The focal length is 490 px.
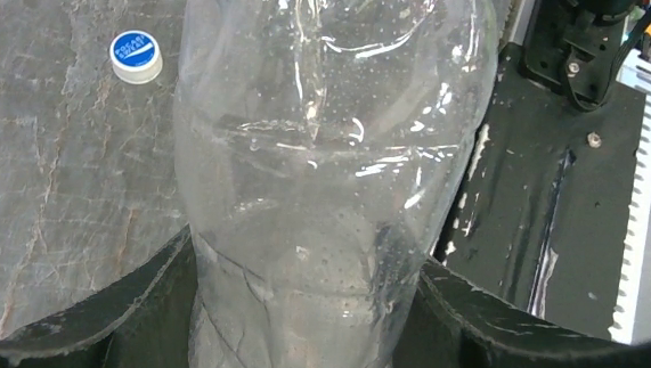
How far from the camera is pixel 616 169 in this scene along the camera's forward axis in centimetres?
35.2

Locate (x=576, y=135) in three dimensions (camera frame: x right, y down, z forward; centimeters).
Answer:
(17.7, -3.5, 35.5)

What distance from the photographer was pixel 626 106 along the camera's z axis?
0.373 meters

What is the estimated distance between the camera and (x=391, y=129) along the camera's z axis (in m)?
0.102

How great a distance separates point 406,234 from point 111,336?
62mm

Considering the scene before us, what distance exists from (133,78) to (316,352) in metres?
0.243

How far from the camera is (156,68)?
30.3 centimetres

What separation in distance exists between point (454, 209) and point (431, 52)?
23.0 centimetres

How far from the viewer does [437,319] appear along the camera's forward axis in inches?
3.50

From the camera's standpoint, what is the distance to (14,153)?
0.891 feet

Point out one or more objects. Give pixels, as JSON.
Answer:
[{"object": "clear unlabelled bottle", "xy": [335, 128]}]

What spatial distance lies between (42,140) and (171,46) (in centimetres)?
9.8

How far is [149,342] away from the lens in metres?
0.087

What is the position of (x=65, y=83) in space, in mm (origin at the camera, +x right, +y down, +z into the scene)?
(-159, -61, 291)

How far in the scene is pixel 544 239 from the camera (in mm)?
323

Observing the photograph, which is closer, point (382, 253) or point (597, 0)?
point (382, 253)

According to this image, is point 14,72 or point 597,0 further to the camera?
point 597,0
